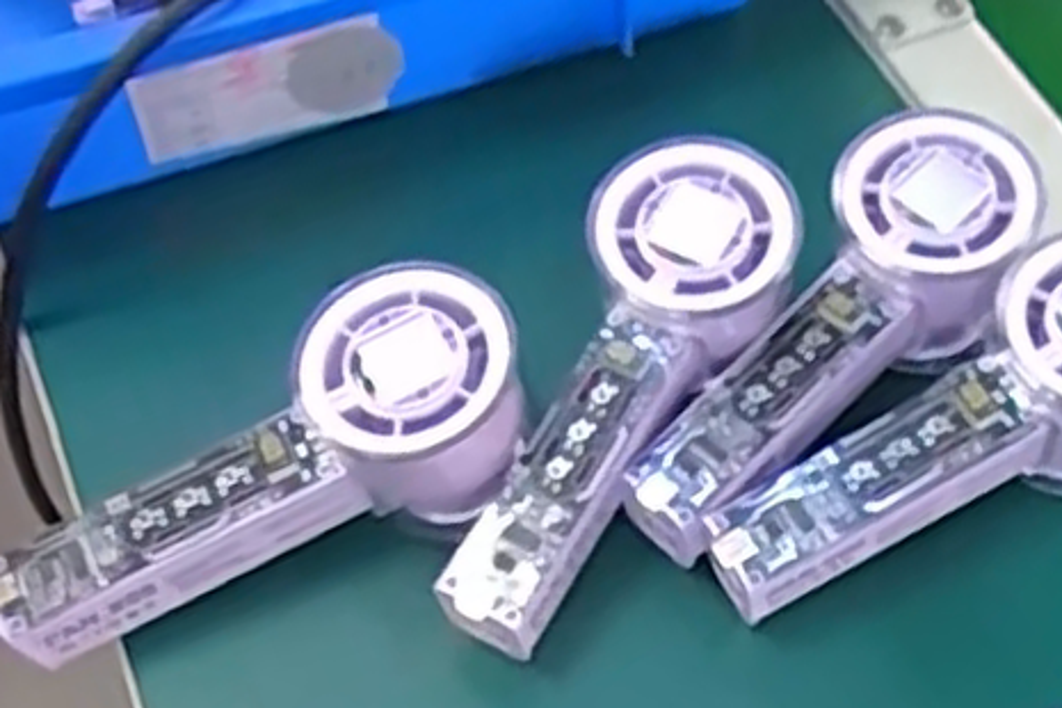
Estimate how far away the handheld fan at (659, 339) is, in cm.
39.8
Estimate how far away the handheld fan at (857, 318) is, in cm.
40.9
